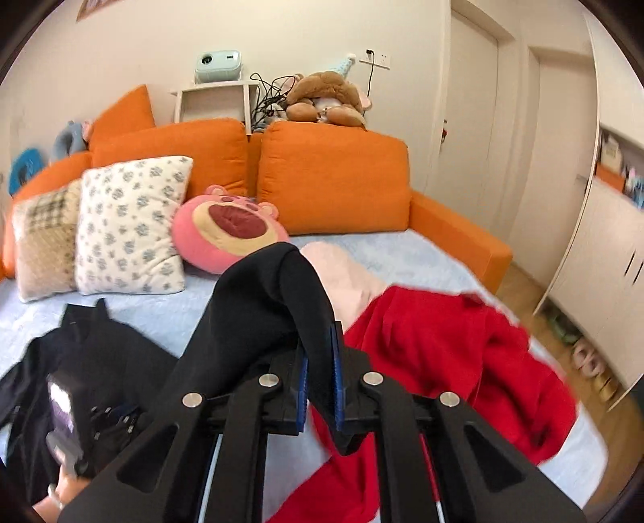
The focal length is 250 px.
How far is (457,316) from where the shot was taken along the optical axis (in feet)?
0.99

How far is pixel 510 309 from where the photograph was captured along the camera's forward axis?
1.17 m

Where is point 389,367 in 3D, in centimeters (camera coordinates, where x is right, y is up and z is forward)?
(8.4, -12.7, 28.1)

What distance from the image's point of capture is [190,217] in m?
0.55

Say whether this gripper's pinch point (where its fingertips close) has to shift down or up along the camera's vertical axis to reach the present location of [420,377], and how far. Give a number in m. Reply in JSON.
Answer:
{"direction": "down", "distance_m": 0.097}

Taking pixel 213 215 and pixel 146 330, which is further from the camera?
pixel 213 215

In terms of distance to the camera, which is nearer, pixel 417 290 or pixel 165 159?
pixel 417 290

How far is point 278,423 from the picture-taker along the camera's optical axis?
0.198 feet

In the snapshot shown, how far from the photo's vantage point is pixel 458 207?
5.039ft

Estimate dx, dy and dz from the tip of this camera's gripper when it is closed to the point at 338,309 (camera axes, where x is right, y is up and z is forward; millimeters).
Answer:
(24, -31, 251)

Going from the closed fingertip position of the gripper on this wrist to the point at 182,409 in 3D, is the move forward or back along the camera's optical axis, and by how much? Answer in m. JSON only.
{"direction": "back", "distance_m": 0.075}

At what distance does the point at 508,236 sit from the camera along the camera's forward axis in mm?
1667

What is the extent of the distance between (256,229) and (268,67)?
0.75 metres

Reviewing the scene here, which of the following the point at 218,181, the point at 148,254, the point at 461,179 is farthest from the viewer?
the point at 461,179

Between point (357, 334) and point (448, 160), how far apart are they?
1417 mm

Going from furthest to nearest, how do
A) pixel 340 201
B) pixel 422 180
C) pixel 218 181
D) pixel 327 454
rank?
pixel 422 180, pixel 340 201, pixel 218 181, pixel 327 454

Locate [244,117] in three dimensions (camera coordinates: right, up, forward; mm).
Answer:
(-280, 537, 739)

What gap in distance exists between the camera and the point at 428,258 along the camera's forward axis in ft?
2.37

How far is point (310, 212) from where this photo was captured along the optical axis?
2.639 feet

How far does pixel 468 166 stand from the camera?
4.539 ft

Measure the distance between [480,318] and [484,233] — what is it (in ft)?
1.65

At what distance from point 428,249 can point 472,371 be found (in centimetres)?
60.5

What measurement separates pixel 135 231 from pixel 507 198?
7.418ft

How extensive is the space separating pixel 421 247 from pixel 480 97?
1.39 metres

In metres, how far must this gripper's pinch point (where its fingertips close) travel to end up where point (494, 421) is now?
0.26

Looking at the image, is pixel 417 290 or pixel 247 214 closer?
pixel 417 290

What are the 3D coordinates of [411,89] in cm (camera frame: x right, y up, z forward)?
(44.9, 89.0, 94.6)
